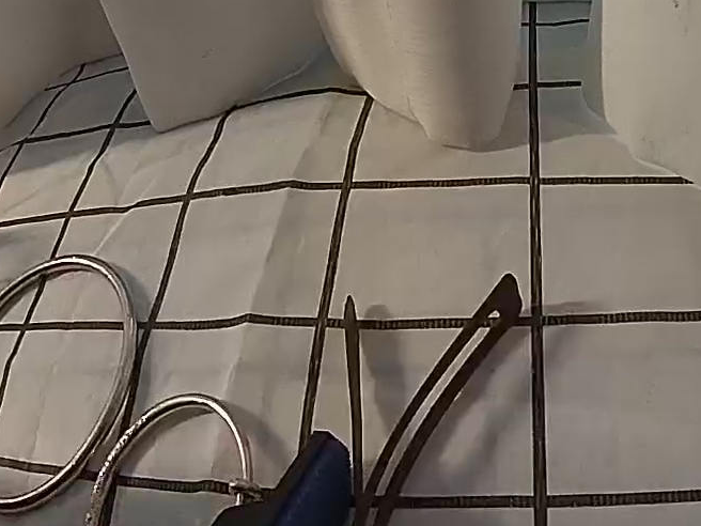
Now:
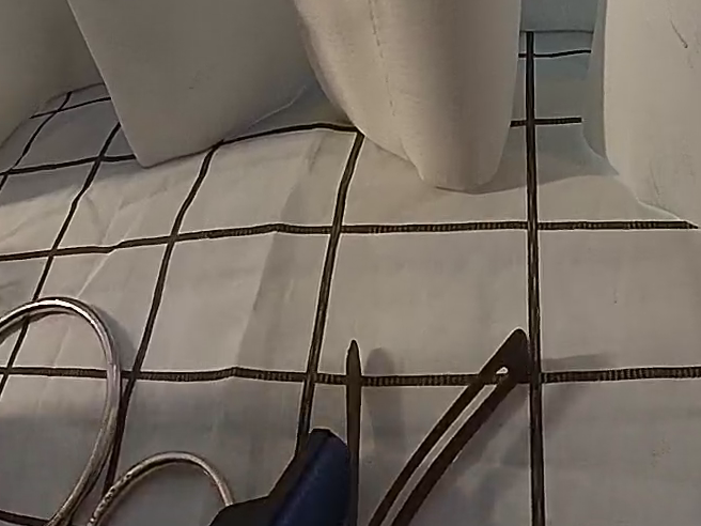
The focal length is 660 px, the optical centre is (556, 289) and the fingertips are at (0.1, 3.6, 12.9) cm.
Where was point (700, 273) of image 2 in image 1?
[695, 225]
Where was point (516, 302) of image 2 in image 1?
[519, 251]
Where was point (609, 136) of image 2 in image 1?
[607, 97]
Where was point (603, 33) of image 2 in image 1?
[600, 1]
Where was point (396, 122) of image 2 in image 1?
[405, 84]
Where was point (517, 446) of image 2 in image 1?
[518, 384]
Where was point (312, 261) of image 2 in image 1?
[323, 216]
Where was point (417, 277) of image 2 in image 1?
[424, 229]
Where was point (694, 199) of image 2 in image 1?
[688, 156]
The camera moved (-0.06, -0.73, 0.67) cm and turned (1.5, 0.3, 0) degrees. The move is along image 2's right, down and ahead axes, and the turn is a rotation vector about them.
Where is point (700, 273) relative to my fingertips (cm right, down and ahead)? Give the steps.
Match in image 1: (695, 225)
Lens distortion: small
Corrected for the turn = (695, 225) rotated by (-1.5, -0.3, 0) degrees = (691, 242)
Parallax in y = 242 - 273 = -31 px
Pixels from centre = 242 - 289 = -47 px
Depth = (focal length * move down - pixels from centre * move ahead) / parallax = (660 * (-0.73) - (-47) * 0.67) / (-31) = (-481.8 - (-31.49)) / (-31) = -450.31 / (-31) = 14.5 cm
Right of the camera = (x - centre x) * depth / focal length = (700 - 556) * 14.5 / 660 = 3.2 cm
Down from the camera = (y - centre y) * depth / focal length = (273 - 289) * 14.5 / 660 = -0.4 cm
From the fingertips = (right, down, depth) - fingertips = (3.2, -0.4, 14.5) - (0.1, 3.6, 12.9) = (3.1, -4.0, 1.6) cm
Between the fingers? no
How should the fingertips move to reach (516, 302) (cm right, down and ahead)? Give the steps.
Match in image 1: (519, 251)
Lens distortion: small
Corrected for the turn = (519, 251) rotated by (-1.5, -0.3, 0) degrees = (516, 268)
Parallax in y = 268 - 302 = -34 px
Pixels from centre = 268 - 289 = -21 px
Depth = (focal length * move down - pixels from centre * move ahead) / parallax = (660 * (-0.73) - (-21) * 0.67) / (-34) = (-481.8 - (-14.07)) / (-34) = -467.73 / (-34) = 13.8 cm
Right of the camera = (x - centre x) * depth / focal length = (516 - 556) * 13.8 / 660 = -0.8 cm
Down from the camera = (y - centre y) * depth / focal length = (302 - 289) * 13.8 / 660 = 0.3 cm
From the fingertips = (right, down, depth) - fingertips = (-0.8, 0.3, 13.8) - (0.1, 3.6, 12.9) = (-0.9, -3.3, 0.9) cm
Between the fingers? no
